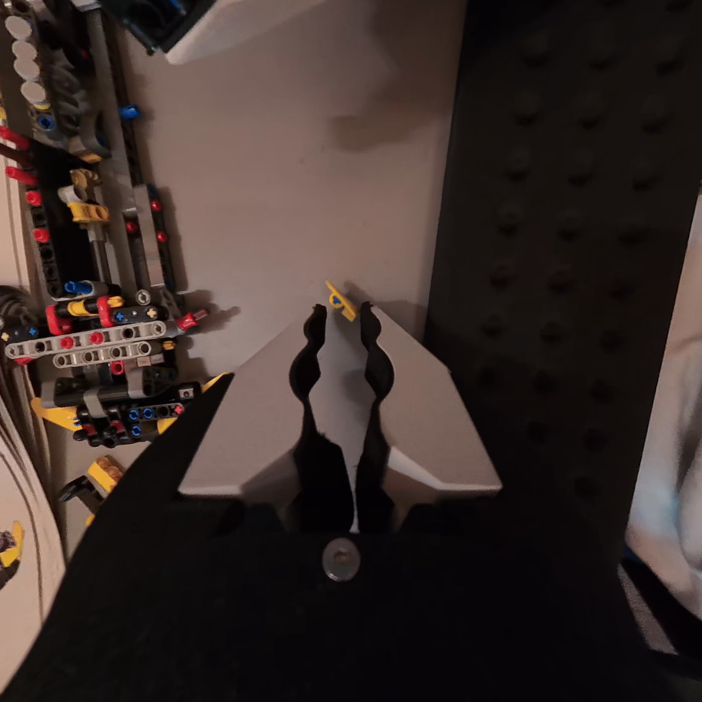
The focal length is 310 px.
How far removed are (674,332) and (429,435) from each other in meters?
0.156

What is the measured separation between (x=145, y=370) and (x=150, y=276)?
1.93 inches

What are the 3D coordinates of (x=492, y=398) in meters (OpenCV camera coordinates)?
(0.063, 0.021, 0.137)

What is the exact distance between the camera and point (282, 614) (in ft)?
0.146

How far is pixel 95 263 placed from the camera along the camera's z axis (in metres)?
0.158

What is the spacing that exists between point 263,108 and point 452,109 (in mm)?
93

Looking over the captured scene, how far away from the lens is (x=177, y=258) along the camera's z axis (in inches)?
6.50

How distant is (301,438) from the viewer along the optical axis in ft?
0.245

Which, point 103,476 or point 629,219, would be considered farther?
point 103,476

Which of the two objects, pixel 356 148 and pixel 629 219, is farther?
pixel 356 148

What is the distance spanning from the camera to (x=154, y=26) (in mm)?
79

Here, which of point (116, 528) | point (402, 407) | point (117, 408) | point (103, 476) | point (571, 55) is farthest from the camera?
point (103, 476)

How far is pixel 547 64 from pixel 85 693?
0.208 metres

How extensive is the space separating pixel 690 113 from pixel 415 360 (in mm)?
145

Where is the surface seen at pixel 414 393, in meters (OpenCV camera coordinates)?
(0.018, 0.012, 0.089)

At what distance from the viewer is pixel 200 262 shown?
0.164m

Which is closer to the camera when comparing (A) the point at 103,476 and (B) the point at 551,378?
(B) the point at 551,378

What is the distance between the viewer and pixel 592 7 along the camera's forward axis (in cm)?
11.7

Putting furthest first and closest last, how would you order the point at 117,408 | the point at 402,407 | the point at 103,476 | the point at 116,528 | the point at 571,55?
1. the point at 103,476
2. the point at 117,408
3. the point at 571,55
4. the point at 402,407
5. the point at 116,528

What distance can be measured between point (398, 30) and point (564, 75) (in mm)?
78

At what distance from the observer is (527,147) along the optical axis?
0.410ft

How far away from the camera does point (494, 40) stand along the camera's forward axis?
4.89 inches

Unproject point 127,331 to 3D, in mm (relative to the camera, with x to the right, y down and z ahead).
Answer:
(-107, -9, 146)
